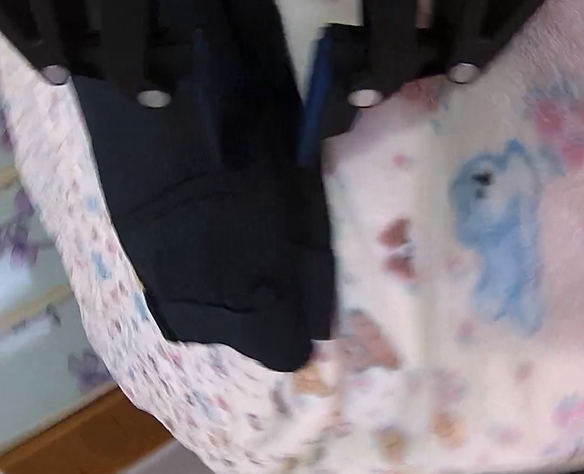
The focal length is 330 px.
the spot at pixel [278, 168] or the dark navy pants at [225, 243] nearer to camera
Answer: spot at pixel [278, 168]
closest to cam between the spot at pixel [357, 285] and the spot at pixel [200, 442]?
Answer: spot at pixel [357, 285]
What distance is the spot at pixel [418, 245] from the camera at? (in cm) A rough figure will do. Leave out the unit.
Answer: 11
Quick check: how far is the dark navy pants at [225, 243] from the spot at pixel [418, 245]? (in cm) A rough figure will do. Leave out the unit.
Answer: 9
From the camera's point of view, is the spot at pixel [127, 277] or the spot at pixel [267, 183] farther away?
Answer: spot at pixel [127, 277]
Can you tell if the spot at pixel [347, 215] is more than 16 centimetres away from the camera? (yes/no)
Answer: No
